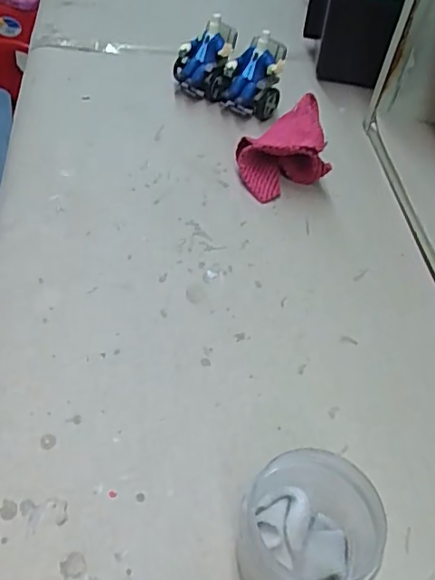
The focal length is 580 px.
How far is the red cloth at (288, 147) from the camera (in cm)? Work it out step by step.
Edge pixels: (243, 184), (323, 129)
Actual size ≈ 7.2 cm
Apparent size = √((323 - 243)² + (184 - 129)²) = 97 px
Distance = focal length × actual size / apparent size = 580 × 7.2 / 97 = 43.1 cm
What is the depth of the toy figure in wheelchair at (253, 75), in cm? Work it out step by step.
Edge pixels: (263, 30), (249, 116)
Actual size ≈ 7.3 cm
Apparent size = √((263 - 249)² + (116 - 30)²) = 87 px
Distance = focal length × actual size / apparent size = 580 × 7.3 / 87 = 48.7 cm
